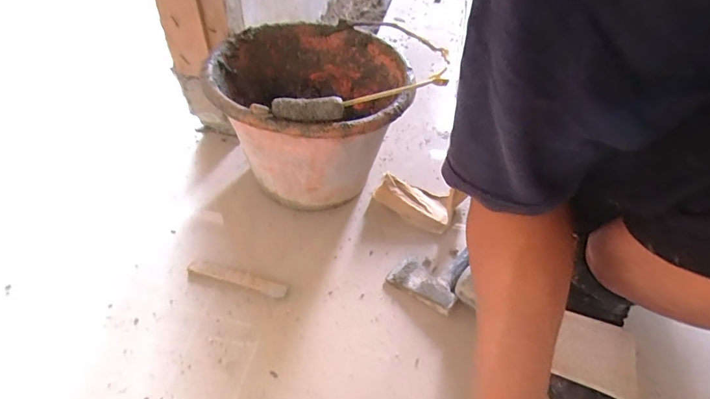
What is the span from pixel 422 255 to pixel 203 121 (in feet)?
1.505

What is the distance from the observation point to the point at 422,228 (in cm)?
58.1

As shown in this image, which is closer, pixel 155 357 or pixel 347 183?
pixel 155 357

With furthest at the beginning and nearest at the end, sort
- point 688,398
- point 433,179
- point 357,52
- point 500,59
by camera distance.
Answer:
point 433,179, point 357,52, point 688,398, point 500,59

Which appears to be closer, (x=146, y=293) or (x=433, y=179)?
(x=146, y=293)

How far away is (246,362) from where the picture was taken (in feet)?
1.447

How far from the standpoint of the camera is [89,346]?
44.5 cm

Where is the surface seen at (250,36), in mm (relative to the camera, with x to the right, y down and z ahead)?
(-156, -244, 572)

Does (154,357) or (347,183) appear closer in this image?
(154,357)

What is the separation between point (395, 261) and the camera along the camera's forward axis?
54.8 centimetres

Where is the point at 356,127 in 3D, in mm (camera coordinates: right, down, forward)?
(2, -83, 439)

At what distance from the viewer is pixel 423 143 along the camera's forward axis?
0.730 meters

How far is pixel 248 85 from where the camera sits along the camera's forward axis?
1.899 feet

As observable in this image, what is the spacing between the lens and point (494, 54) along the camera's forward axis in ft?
0.745

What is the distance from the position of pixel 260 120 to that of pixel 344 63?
9.90 inches

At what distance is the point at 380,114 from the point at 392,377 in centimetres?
30.6

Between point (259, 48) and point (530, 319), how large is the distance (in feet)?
1.680

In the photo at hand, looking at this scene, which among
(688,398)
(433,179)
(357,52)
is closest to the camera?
(688,398)

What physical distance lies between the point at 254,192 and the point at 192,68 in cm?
22.2

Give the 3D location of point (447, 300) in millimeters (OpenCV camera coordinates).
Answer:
(116, 127, 480)

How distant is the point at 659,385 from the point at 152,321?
602 millimetres

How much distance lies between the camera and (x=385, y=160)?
68.8 centimetres

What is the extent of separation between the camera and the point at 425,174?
2.180 feet
